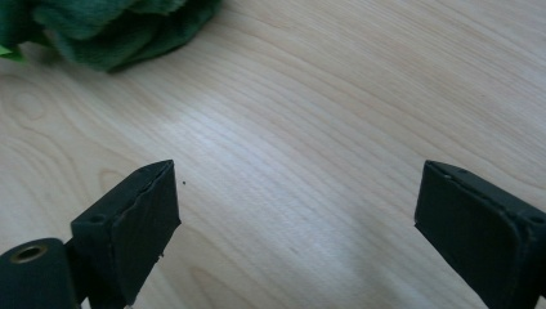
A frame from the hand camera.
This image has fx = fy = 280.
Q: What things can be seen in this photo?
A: The photo shows a soft dark green item that looks like fabric, a pale wood-grain surface and the two fingers of a gripper.
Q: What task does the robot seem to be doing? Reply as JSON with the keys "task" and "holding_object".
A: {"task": "unclear, possibly moving to pick up the soft green item", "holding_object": false}
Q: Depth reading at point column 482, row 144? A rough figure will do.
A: 0.14 meters
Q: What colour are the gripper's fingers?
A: The gripper's fingers are black.
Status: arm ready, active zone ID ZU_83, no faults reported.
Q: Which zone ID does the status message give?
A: The active zone ID is ZU_83.
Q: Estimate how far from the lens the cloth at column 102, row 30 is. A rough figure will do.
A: 0.14 meters
